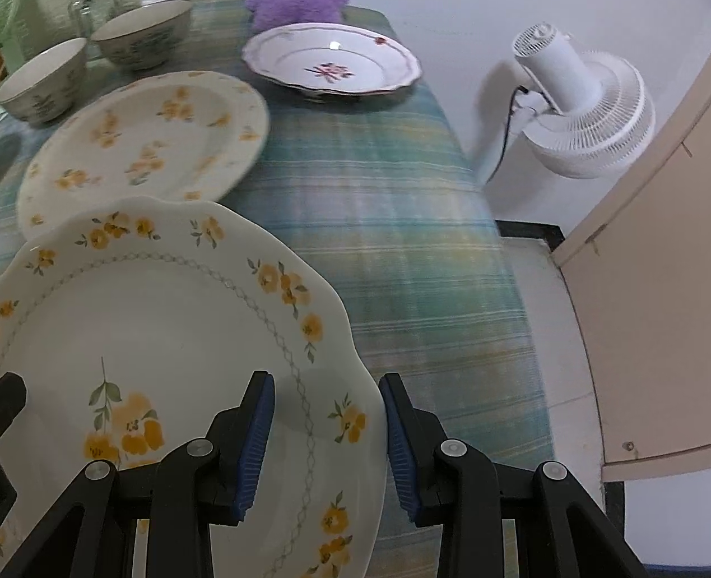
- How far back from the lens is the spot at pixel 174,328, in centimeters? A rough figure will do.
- approximately 14 centimeters
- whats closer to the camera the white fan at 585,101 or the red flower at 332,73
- the red flower
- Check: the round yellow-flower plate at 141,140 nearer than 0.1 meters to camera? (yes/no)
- no
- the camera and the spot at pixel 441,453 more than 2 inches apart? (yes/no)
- yes
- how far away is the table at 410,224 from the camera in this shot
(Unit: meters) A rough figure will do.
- approximately 0.23 meters
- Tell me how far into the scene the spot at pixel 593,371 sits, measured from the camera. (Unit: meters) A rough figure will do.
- approximately 1.02 meters
